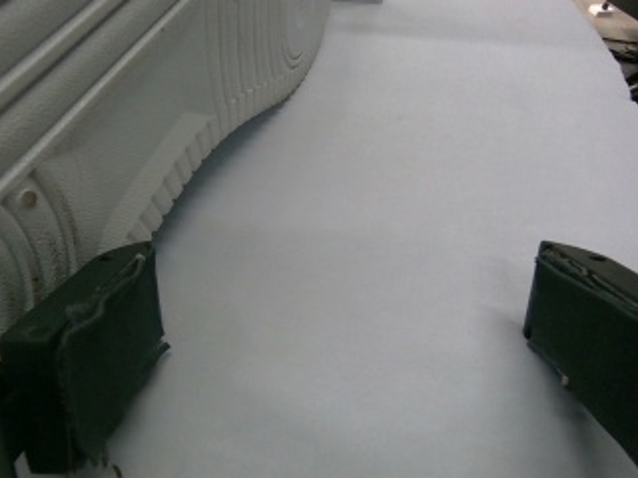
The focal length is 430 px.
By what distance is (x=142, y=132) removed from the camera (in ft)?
0.32

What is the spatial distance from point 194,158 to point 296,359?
5.9cm

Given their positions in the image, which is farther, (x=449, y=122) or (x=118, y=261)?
(x=449, y=122)

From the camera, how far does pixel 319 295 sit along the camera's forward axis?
0.11 m

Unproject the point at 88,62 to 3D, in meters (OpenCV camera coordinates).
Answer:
(-0.042, -0.032, 0.077)

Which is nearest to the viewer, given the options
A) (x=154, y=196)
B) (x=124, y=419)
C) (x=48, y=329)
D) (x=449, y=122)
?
(x=48, y=329)

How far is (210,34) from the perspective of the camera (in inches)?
4.37

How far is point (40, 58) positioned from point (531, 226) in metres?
0.12

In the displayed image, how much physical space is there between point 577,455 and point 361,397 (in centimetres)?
3.9

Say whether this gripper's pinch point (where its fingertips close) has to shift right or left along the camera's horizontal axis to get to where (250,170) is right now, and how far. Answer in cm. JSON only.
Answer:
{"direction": "left", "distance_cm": 2.7}

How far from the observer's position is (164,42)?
0.10m

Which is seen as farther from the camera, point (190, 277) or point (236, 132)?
point (236, 132)

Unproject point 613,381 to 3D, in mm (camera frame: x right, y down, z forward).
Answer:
(47, 23, 70)

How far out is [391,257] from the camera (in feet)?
0.38

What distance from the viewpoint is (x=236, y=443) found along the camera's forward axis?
0.279 feet

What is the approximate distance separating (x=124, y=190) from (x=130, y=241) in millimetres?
12

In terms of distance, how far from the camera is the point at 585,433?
3.12 inches

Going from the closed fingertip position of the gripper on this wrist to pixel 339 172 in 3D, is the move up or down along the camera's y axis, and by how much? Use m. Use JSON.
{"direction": "up", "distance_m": 0.028}

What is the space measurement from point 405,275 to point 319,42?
0.13m

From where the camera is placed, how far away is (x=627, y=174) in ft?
0.46

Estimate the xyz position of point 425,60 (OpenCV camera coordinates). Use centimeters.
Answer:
(4.7, -7.8, 19.1)

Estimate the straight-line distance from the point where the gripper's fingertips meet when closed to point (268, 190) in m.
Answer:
0.04

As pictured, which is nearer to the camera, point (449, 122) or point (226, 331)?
point (226, 331)

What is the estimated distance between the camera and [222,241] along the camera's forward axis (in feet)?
0.39

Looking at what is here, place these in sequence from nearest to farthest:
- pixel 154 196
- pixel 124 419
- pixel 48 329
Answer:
pixel 48 329 < pixel 124 419 < pixel 154 196

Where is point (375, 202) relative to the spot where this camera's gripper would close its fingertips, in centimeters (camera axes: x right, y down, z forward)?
(1.2, -1.7, 1.8)

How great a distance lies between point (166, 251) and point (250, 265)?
0.075 ft
